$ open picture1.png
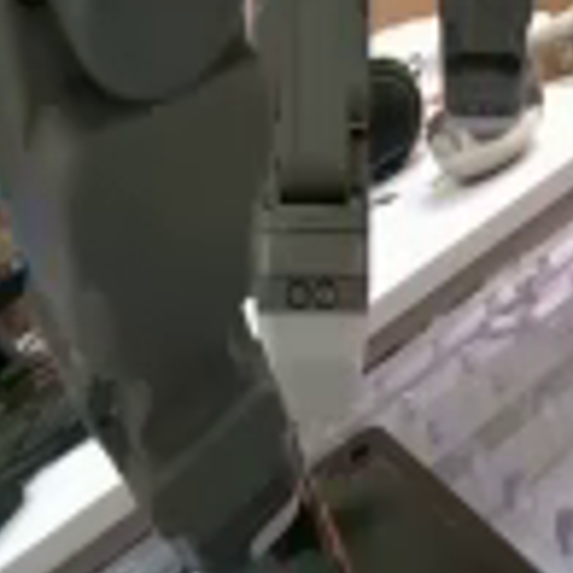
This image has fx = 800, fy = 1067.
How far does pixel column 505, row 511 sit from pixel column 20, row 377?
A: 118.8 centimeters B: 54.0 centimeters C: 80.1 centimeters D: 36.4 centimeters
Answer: C
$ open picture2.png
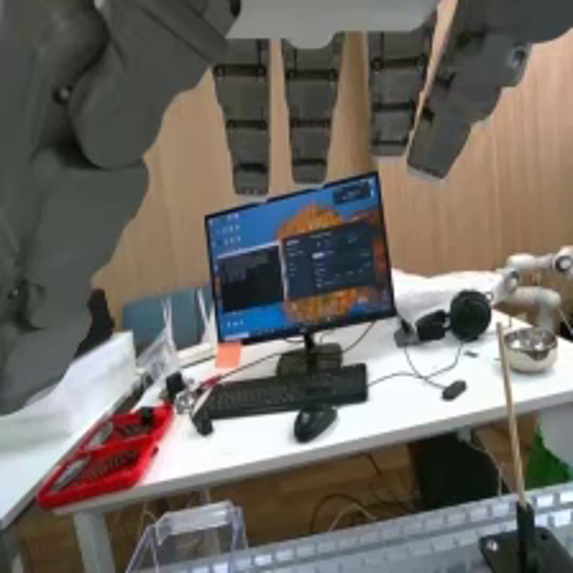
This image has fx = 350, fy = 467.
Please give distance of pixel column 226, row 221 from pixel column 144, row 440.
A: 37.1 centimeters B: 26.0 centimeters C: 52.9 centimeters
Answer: C
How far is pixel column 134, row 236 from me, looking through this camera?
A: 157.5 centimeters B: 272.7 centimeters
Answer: B
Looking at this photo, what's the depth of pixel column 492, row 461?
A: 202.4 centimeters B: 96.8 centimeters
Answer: B
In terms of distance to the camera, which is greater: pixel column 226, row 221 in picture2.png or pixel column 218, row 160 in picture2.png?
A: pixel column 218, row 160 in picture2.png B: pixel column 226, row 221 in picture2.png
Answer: A
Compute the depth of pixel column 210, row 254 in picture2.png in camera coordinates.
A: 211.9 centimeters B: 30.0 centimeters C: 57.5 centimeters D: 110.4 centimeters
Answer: D
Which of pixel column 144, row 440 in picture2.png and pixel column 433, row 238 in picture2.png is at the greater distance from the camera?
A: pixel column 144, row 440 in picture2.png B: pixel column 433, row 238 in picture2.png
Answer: B
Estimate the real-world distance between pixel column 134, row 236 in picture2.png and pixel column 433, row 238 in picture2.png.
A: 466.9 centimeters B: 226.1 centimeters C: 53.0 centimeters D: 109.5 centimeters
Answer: B
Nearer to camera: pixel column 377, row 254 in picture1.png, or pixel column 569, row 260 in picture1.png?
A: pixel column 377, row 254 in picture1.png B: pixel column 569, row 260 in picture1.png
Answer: B
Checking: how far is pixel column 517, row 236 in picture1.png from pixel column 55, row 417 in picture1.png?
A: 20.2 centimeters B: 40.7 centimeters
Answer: B
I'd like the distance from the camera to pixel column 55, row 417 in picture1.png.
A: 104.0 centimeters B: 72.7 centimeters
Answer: B
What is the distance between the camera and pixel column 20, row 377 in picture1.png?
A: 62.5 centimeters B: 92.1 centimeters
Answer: B
